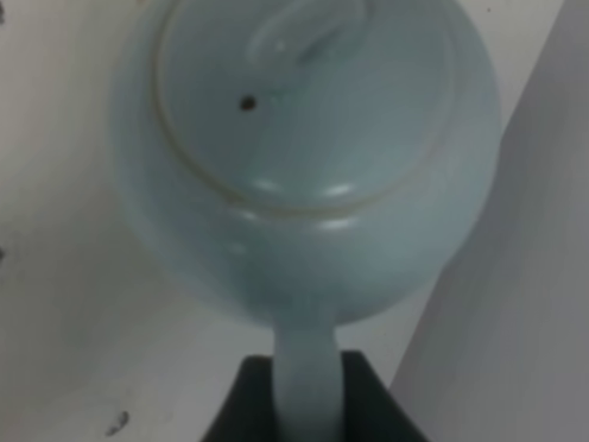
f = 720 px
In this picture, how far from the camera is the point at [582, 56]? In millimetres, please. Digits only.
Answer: 388
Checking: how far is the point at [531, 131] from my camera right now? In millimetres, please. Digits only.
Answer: 410
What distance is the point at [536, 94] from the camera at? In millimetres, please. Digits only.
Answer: 405
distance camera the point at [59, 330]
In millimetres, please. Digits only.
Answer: 267
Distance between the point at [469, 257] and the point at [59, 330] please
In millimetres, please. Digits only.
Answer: 261
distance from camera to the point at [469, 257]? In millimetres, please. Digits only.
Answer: 442
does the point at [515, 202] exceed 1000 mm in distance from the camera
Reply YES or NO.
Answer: NO
